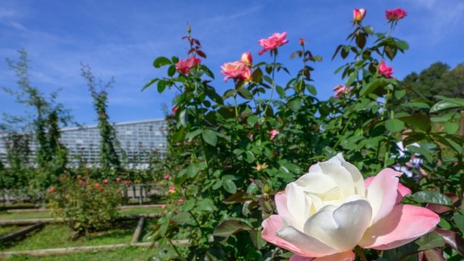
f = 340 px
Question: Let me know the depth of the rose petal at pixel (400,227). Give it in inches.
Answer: Roughly 9.1 inches from the viewpoint.

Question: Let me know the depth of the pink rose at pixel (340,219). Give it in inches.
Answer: Roughly 8.8 inches from the viewpoint.

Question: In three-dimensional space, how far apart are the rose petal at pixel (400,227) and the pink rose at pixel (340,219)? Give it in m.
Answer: About 0.044 metres.

